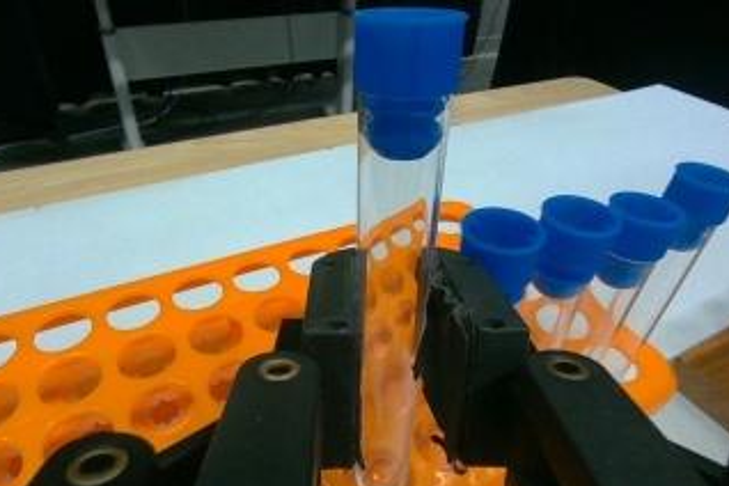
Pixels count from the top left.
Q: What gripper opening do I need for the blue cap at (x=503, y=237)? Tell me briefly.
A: Looks like 0.6 inches.
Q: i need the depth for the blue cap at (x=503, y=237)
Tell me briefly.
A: 3.5 inches or so.
